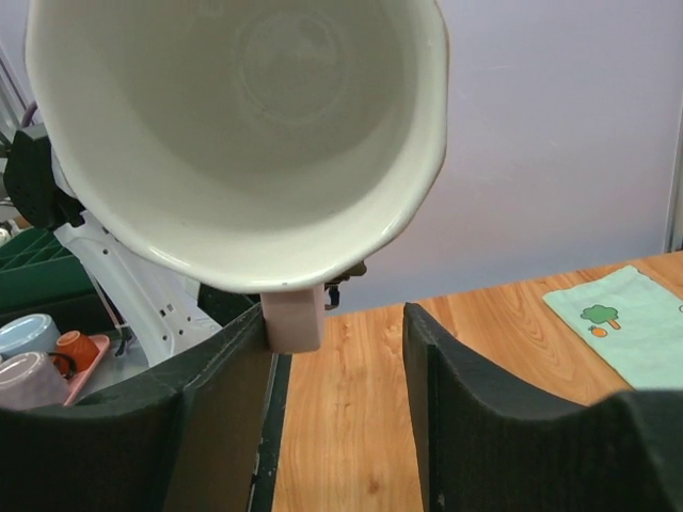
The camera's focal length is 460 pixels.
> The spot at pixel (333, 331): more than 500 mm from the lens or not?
yes
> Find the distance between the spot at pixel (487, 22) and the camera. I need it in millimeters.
648 mm
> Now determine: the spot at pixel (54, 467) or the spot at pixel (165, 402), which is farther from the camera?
the spot at pixel (165, 402)
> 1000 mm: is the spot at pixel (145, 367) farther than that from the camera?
no
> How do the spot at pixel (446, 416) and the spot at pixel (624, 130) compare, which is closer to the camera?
the spot at pixel (446, 416)
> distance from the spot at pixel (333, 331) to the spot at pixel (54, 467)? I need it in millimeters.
736 mm
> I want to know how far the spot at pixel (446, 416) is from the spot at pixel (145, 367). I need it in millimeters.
822 mm
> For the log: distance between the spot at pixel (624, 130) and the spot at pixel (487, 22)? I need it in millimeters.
288 mm
